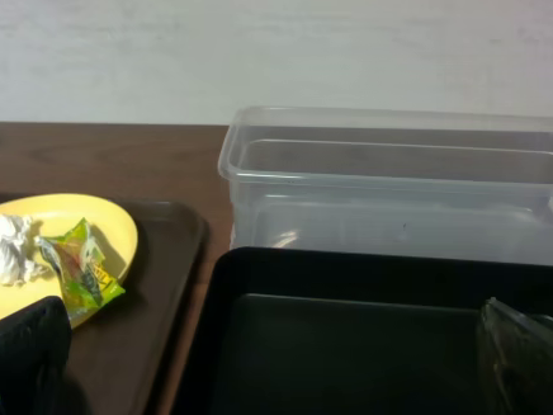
How far ahead of the fingertips is the snack wrapper, measured along the gripper's pointing direction? (in cm) Round it. Number only.
22

Which way should the end effector shift to line up with the snack wrapper, left or right?
left

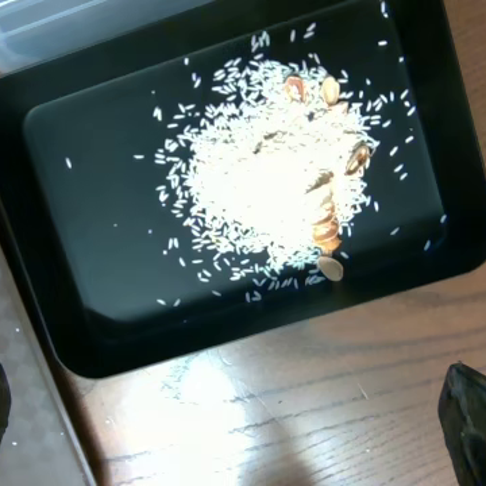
How far ahead of the fingertips is the black tray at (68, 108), measured along the gripper's pointing direction? (in cm) Round it. Number only.
23

Which way should the end effector shift to line up with the black tray, left or right?
left

